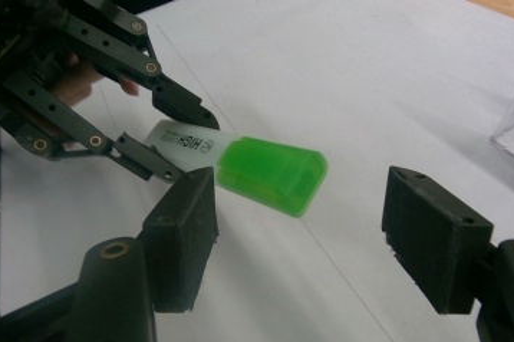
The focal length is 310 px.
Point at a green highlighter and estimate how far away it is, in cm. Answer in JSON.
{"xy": [272, 171], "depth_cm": 11.6}
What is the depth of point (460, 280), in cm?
7.0
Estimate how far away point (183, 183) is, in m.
0.088
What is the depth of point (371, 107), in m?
0.265
